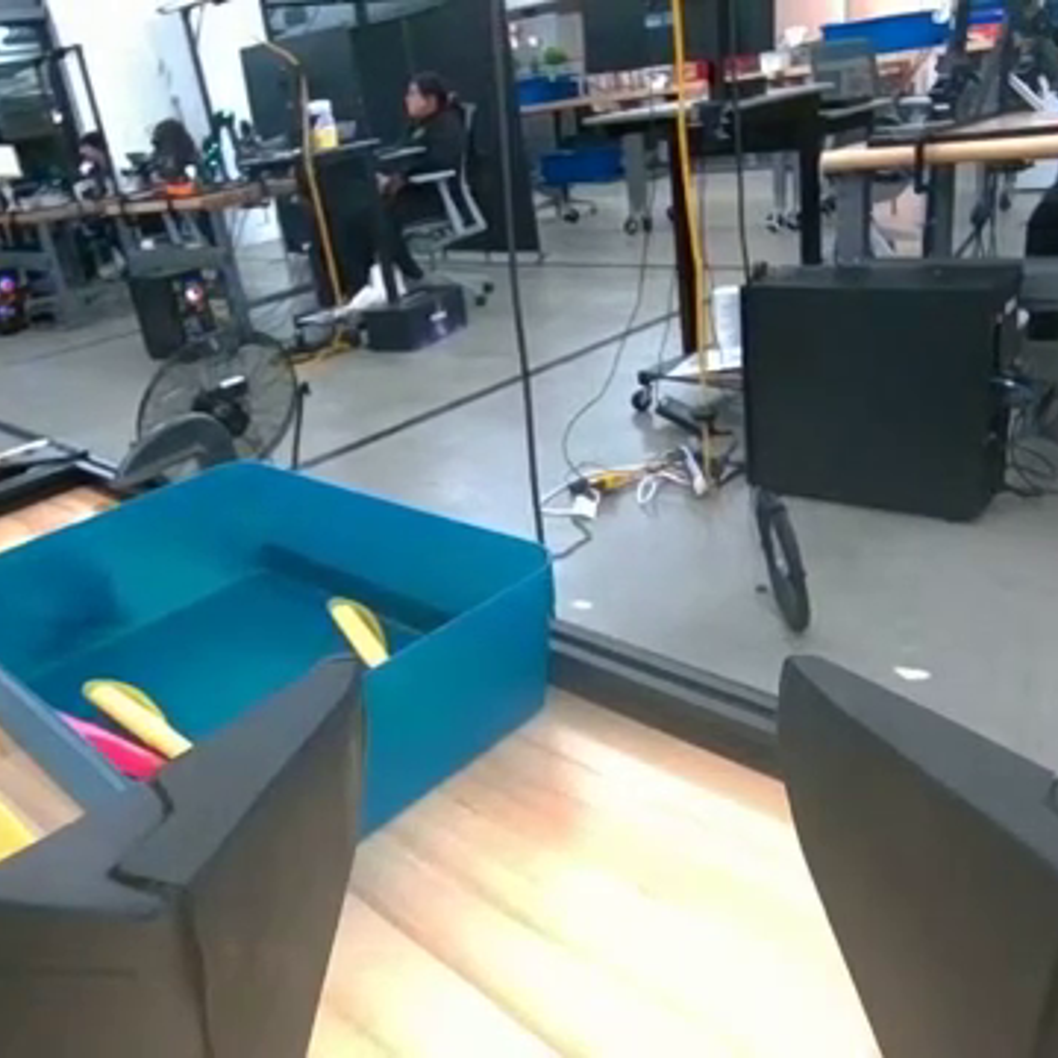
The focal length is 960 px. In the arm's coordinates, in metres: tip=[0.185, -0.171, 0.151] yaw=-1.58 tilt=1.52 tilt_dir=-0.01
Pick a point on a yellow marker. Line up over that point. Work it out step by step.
Yellow marker: at (116, 695)
Spot straight below the gripper: below the image
Gap right in the image ≈ -0.199 m
Gap up in the image ≈ 0.273 m
Image right, in the arm's axes = (cos(yaw), sin(yaw)) = (cos(-1.58), sin(-1.58)) = (-0.009, -1.000)
Image up, in the arm's axes = (-sin(yaw), cos(yaw)) = (1.000, -0.009)
Move = gap right · image right + gap up · image up = -0.199 · (-0.009, -1.000) + 0.273 · (1.000, -0.009) = (0.275, 0.197) m
Target = tip + move = (0.185, -0.171) + (0.275, 0.197) = (0.460, 0.026) m
Length of the move = √(0.275² + 0.197²) = 0.338 m
Lined up to begin with (within 0.02 m)? 0.338 ≥ 0.02, so no
